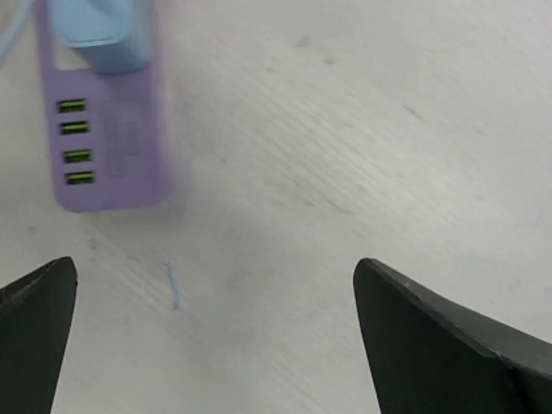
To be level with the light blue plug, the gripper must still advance 7.9 cm.
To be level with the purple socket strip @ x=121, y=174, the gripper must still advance 7.2 cm.
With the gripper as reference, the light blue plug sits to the left.
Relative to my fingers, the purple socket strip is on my left.
